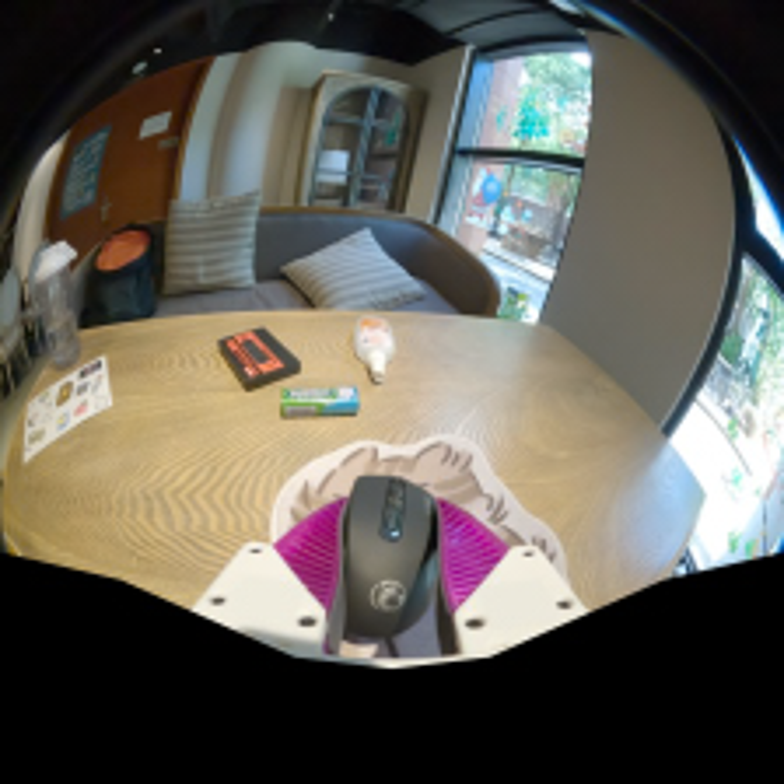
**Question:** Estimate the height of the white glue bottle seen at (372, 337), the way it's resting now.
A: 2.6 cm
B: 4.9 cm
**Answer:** A

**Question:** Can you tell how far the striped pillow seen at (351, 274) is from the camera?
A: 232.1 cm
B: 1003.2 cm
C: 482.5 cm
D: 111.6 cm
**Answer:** D

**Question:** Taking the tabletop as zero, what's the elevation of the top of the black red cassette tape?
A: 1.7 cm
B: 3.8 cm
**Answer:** A

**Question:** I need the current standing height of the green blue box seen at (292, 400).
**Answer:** 2.2 cm

